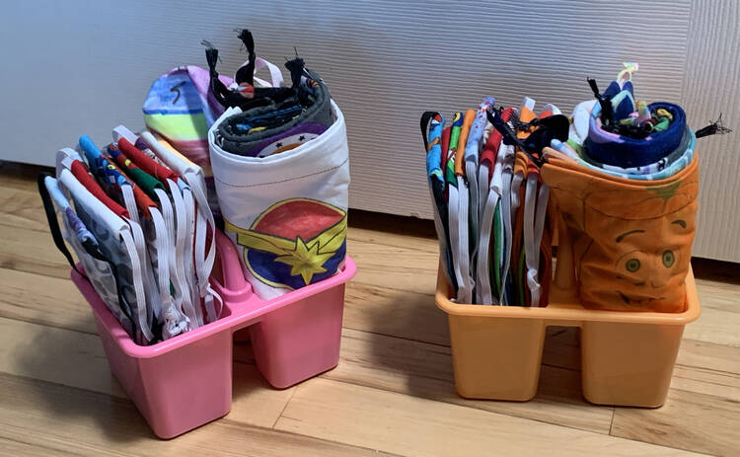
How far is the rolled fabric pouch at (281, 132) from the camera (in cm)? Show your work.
Edges: (222, 150), (328, 87)
Physical span ≈ 14.7 cm
Apparent span = √((328 - 222)² + (150 - 87)²) = 123 px
Focal length ≈ 770 px
Depth = focal length · physical span / apparent span = 770 · 14.7 / 123 = 92.0 cm
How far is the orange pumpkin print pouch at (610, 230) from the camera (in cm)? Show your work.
Edges: (547, 151), (683, 310)
Physical span ≈ 24.4 cm
Apparent span = √((683 - 547)² + (310 - 151)²) = 209 px
Depth = focal length · physical span / apparent span = 770 · 24.4 / 209 = 89.9 cm
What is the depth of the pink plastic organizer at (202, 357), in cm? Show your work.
Edges: (109, 366), (353, 260)
Physical span ≈ 34.3 cm
Apparent span = √((353 - 109)² + (366 - 260)²) = 266 px
Depth = focal length · physical span / apparent span = 770 · 34.3 / 266 = 99.3 cm
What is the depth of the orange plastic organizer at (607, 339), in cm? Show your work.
Edges: (434, 299), (700, 313)
Physical span ≈ 34.0 cm
Apparent span = √((700 - 434)² + (313 - 299)²) = 266 px
Depth = focal length · physical span / apparent span = 770 · 34.0 / 266 = 98.4 cm
